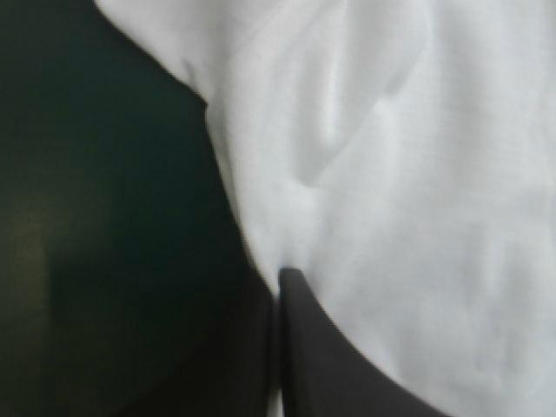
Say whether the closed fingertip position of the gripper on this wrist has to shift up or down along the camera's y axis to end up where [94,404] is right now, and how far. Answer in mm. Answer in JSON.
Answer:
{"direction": "down", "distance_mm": 29}

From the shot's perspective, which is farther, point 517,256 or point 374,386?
point 517,256

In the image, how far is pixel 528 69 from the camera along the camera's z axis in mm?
127

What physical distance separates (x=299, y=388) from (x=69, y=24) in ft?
0.318

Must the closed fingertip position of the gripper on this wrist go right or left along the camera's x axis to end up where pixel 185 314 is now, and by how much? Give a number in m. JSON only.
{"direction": "left", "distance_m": 0.026}

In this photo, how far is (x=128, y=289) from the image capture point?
0.118 metres

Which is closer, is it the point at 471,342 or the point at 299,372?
the point at 299,372

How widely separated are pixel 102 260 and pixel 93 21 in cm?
6.1

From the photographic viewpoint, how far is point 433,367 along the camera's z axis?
0.430ft

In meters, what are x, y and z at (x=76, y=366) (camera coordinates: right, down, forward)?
(-0.054, 0.049, 0.119)

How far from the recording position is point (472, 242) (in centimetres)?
13.0

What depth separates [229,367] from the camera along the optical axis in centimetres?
7.1

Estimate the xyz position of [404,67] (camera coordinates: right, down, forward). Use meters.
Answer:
(0.036, -0.033, 0.119)

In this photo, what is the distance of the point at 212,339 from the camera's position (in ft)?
0.267

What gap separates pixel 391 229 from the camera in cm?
12.5

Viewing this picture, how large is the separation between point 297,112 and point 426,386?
3.60 inches

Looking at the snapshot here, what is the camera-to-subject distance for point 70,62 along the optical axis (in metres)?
0.107

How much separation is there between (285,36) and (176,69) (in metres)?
0.029

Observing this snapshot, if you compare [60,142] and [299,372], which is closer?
[299,372]

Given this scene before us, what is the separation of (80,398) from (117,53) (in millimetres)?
94

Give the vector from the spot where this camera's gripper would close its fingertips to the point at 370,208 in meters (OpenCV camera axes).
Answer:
(0.026, -0.025, 0.004)

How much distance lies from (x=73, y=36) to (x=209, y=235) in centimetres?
6.0

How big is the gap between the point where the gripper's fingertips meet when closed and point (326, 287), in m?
0.014

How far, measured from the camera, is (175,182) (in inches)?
4.51

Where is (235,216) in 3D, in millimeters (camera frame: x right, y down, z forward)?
(-11, 8, 117)
